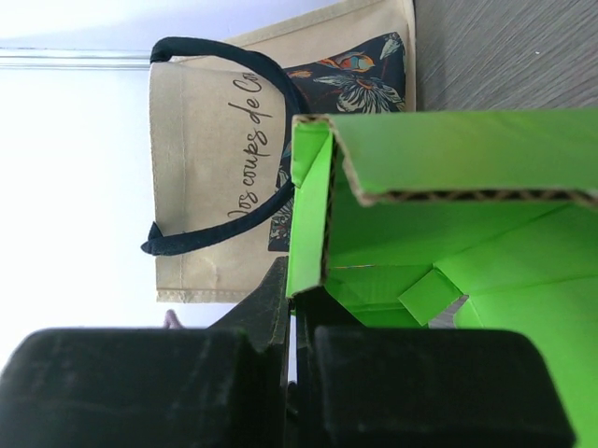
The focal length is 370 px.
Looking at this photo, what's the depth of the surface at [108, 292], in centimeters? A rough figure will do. 74 cm
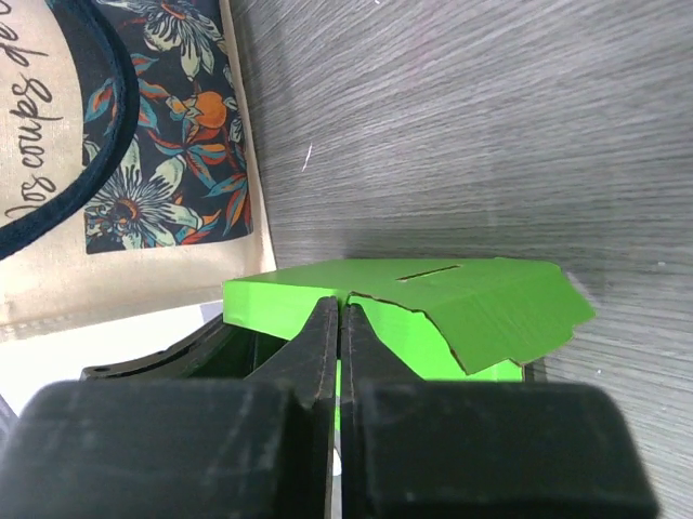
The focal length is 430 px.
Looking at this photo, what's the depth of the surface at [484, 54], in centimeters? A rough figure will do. 16 cm
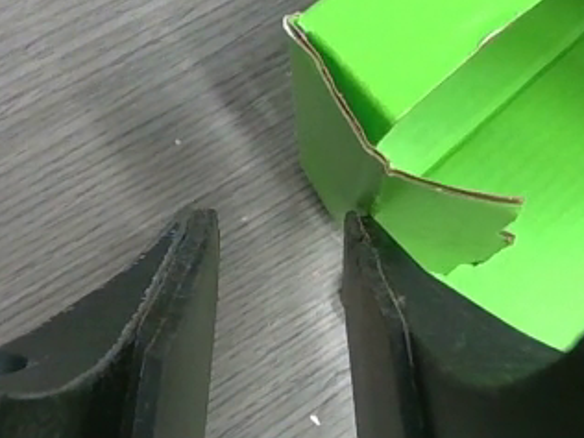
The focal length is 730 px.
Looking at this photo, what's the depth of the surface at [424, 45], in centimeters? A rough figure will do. 12 cm
